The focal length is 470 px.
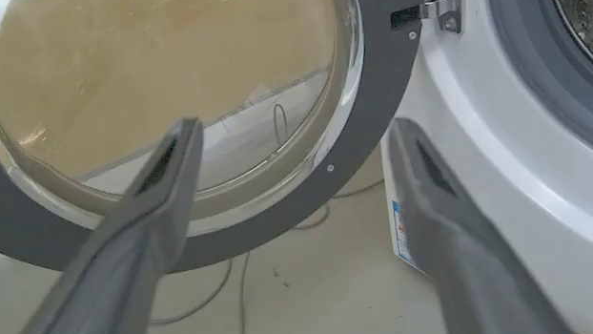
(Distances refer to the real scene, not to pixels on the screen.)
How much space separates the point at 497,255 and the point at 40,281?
0.96 m

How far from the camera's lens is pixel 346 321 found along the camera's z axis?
716 mm

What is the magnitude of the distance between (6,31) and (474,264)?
1.124 ft

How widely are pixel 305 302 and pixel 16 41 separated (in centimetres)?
57.1

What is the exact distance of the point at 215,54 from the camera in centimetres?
35.1

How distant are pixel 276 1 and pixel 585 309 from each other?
1.415 feet

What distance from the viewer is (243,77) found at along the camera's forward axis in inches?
14.32

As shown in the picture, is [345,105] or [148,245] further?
[345,105]

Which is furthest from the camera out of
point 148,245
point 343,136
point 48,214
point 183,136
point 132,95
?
point 343,136

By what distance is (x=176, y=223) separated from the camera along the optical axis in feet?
0.30

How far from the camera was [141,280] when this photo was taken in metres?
0.08

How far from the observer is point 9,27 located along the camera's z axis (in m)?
0.31

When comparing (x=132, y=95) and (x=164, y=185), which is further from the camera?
(x=132, y=95)

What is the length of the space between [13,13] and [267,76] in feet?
0.61

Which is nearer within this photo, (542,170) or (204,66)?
(204,66)

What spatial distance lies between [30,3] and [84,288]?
30.6 centimetres

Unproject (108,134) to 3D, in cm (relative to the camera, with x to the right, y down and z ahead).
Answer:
(-14.4, -2.5, 35.3)

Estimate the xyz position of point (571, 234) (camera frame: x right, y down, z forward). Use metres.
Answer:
(0.263, 0.064, 0.457)

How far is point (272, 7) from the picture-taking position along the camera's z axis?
344 mm

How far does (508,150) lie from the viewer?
0.49 metres

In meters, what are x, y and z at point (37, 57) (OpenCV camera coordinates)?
(-0.184, -0.077, 0.318)

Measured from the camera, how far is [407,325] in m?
0.69

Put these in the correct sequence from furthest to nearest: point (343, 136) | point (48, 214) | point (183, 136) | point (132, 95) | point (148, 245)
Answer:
1. point (343, 136)
2. point (48, 214)
3. point (132, 95)
4. point (183, 136)
5. point (148, 245)
